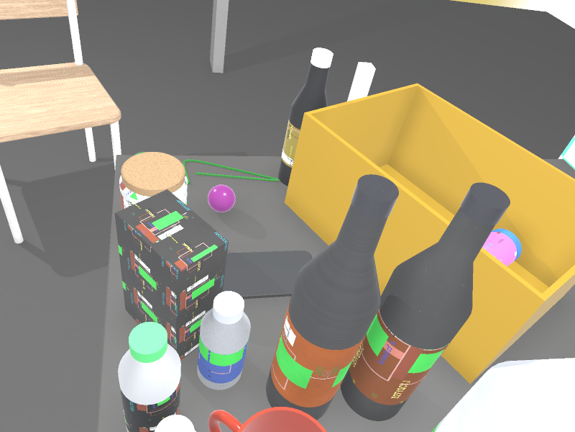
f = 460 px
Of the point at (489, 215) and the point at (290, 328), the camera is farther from the point at (290, 328).
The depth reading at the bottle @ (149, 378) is 375 millimetres.
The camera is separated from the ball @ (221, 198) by 686 millimetres.
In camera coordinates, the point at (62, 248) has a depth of 1677 millimetres.
